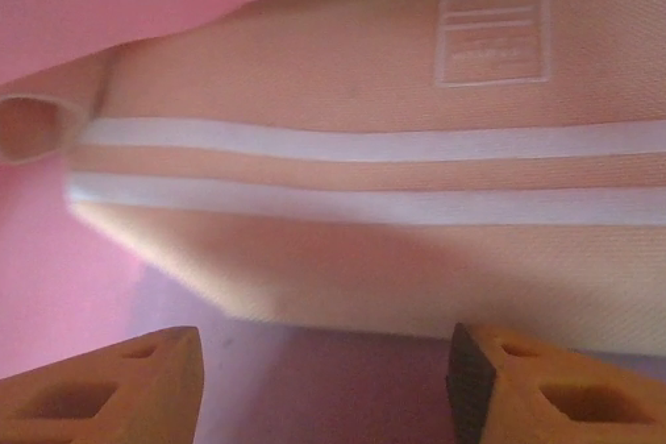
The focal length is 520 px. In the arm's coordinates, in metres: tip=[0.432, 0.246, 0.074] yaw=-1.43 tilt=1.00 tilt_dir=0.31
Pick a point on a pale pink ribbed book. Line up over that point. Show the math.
Pale pink ribbed book: at (433, 190)
Spot straight below the gripper: (357, 371)
Gap right in the picture ≈ 0.021 m
Gap up in the picture ≈ 0.028 m
Picture right, in the arm's axes = (cos(yaw), sin(yaw)) = (cos(-1.43), sin(-1.43)) = (0.140, -0.990)
Picture up, in the arm's axes = (-sin(yaw), cos(yaw)) = (0.990, 0.140)
Move = gap right × picture right + gap up × picture up = 0.021 × (0.140, -0.990) + 0.028 × (0.990, 0.140) = (0.031, -0.017) m
Target = tip + move = (0.432, 0.246) + (0.031, -0.017) = (0.463, 0.229) m
Length of the move = √(0.031² + (-0.017)²) = 0.035 m
Lined up before the move (within 0.02 m)? 0.035 ≥ 0.02, so no
